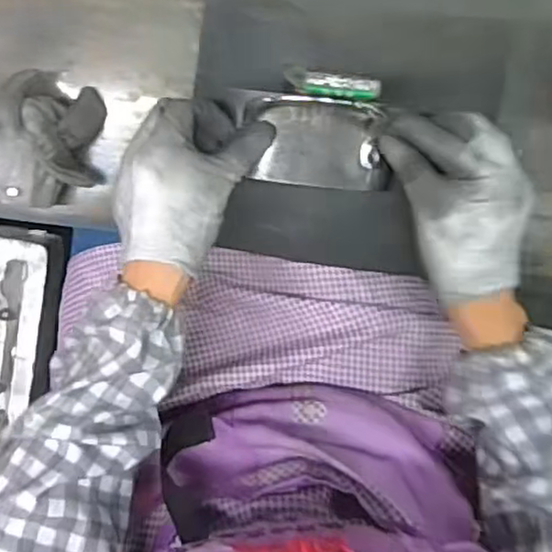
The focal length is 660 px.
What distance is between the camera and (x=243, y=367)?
55.2cm

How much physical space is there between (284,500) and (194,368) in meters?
0.16

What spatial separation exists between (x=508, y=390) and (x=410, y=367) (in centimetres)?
15.3

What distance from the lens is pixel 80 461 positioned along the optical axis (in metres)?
0.37

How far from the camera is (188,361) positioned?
1.825 ft

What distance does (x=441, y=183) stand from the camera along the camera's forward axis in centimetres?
43.3

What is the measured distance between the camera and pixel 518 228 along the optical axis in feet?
1.45

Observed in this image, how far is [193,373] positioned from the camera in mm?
556

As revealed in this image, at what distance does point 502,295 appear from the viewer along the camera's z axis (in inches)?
17.51

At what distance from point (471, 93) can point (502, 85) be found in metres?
0.02

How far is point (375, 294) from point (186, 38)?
0.819ft

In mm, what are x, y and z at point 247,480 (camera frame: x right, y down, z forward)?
(-22, 135, 453)

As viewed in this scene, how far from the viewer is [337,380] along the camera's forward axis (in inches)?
21.67

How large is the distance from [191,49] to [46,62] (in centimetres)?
10.7

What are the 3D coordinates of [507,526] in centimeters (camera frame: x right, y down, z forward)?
(13.9, 15.4, 45.0)

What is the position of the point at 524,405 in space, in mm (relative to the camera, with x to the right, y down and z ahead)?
(140, 74, 418)

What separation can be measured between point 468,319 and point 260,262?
0.640 feet

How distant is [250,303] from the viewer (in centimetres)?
56.6
